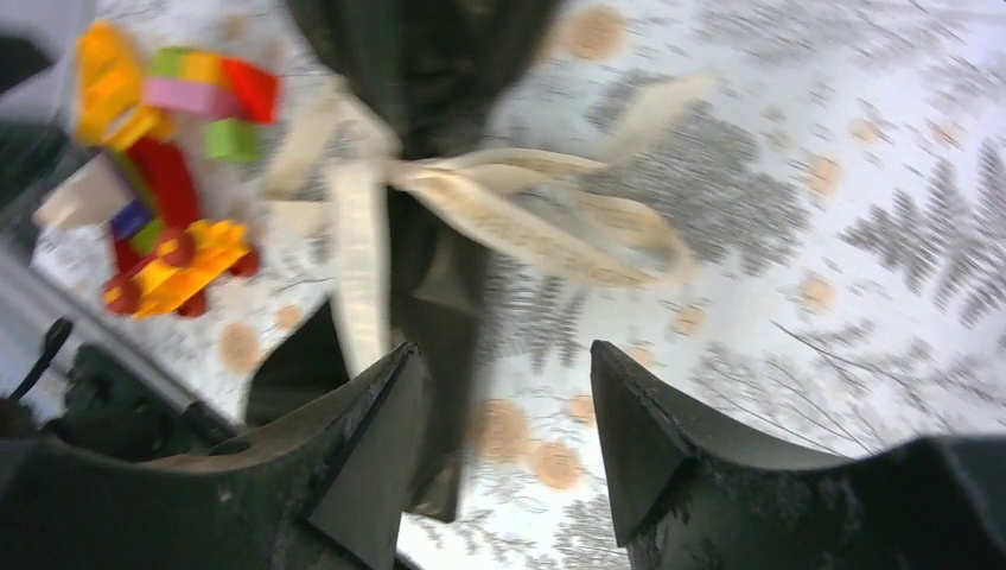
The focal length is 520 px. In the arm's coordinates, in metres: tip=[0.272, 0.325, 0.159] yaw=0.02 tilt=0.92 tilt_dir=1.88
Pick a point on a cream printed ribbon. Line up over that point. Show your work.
Cream printed ribbon: at (602, 249)
Spot straight below the gripper: (603, 320)
Error right in the image ≈ 0.000 m
Error up in the image ≈ 0.040 m
Image right, in the arm's axes = (cos(yaw), sin(yaw)) = (cos(0.02), sin(0.02)) = (1.000, 0.020)
Image up, in the arm's axes = (-sin(yaw), cos(yaw)) = (-0.020, 1.000)
Move = error right * image right + error up * image up = 0.000 * (1.000, 0.020) + 0.040 * (-0.020, 1.000) = (-0.001, 0.040) m
Goal = tip + move = (0.272, 0.325) + (-0.001, 0.040) = (0.271, 0.365) m
Length of the move = sqrt((-0.001)^2 + 0.040^2) = 0.040 m
Lined up before the move (within 0.02 m)? 0.040 >= 0.02, so no
